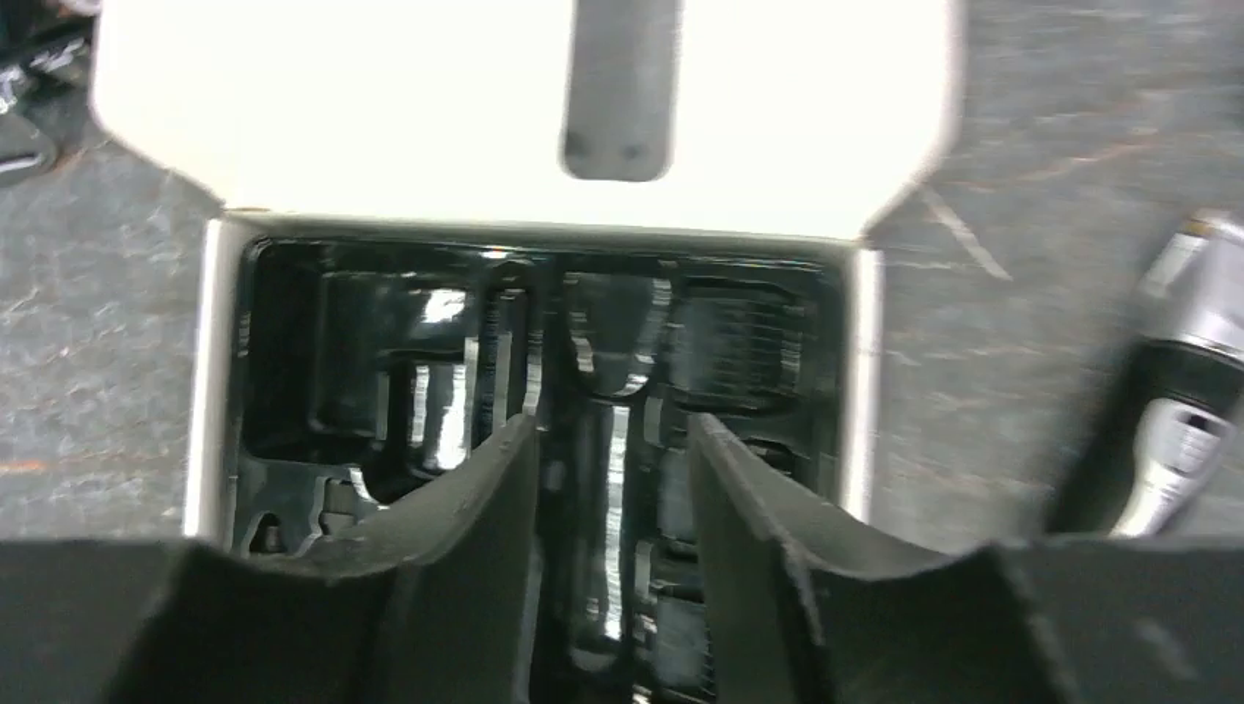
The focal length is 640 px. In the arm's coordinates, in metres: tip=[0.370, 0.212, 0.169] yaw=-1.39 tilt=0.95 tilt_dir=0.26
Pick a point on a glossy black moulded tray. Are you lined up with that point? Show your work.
Glossy black moulded tray: pixel (404, 336)
Where the gripper would land if lowered vertically: (648, 411)
Offset right in the image ≈ -0.119 m
Offset up in the image ≈ 0.035 m
Image right, in the arm's axes = (cos(yaw), sin(yaw)) = (cos(-1.39), sin(-1.39)) = (0.180, -0.984)
Image up, in the arm's axes = (-sin(yaw), cos(yaw)) = (0.984, 0.180)
Move = offset right × image right + offset up × image up = -0.119 × (0.180, -0.984) + 0.035 × (0.984, 0.180) = (0.013, 0.123) m
New position = tip + move = (0.370, 0.212) + (0.013, 0.123) = (0.383, 0.335) m
Length of the move = √(0.013² + 0.123²) = 0.124 m
Lined up (within 0.02 m)? 0.124 ≥ 0.02, so no
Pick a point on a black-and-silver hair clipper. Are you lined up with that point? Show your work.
Black-and-silver hair clipper: pixel (1168, 424)
Where the gripper would land if lowered vertically: (648, 411)
Offset right in the image ≈ 0.198 m
Offset up in the image ≈ -0.006 m
Image right, in the arm's axes = (cos(yaw), sin(yaw)) = (cos(-1.39), sin(-1.39)) = (0.180, -0.984)
Image up, in the arm's axes = (-sin(yaw), cos(yaw)) = (0.984, 0.180)
Move = offset right × image right + offset up × image up = 0.198 × (0.180, -0.984) + (-0.006) × (0.984, 0.180) = (0.030, -0.196) m
New position = tip + move = (0.370, 0.212) + (0.030, -0.196) = (0.400, 0.016) m
Length of the move = √(0.030² + (-0.196)²) = 0.198 m
Lined up (within 0.02 m)? 0.198 ≥ 0.02, so no
